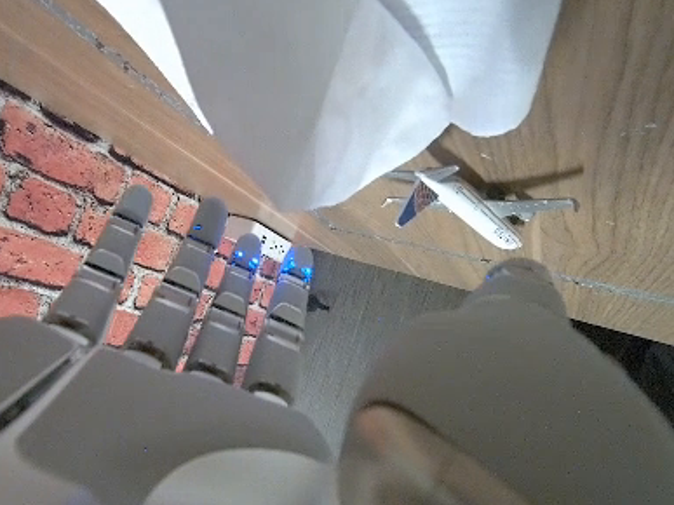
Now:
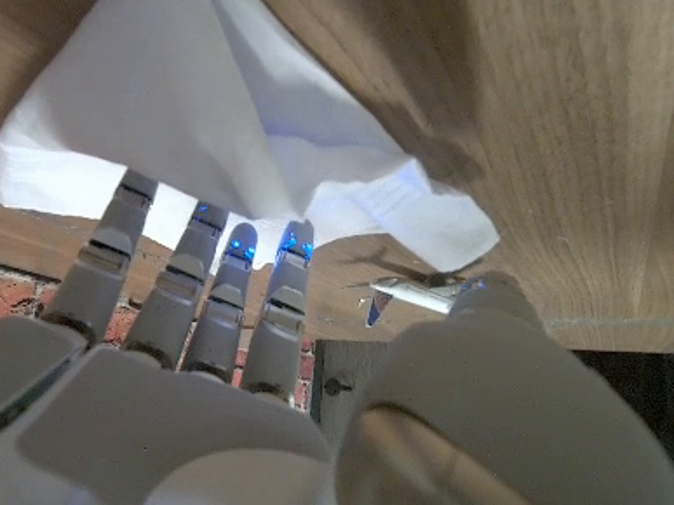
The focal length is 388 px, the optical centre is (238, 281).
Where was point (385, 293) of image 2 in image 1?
[430, 189]
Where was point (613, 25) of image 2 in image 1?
out of view
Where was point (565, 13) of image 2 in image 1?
out of view
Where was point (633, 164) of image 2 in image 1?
out of view
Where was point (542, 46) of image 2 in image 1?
out of view
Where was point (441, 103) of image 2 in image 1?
out of view
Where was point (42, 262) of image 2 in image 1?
[3, 58]
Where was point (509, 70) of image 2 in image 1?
out of view
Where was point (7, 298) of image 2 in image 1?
out of view
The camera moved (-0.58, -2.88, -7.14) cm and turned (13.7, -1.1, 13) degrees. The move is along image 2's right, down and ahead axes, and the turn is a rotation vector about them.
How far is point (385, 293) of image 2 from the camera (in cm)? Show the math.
Same point in image 1: (430, 189)
Lens distortion: small, but non-square pixels can throw off triangulation
Depth ≈ 31.4 cm
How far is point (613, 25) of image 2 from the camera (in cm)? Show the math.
Same point in image 1: out of view, so can't triangulate
Depth ≈ 10.5 cm
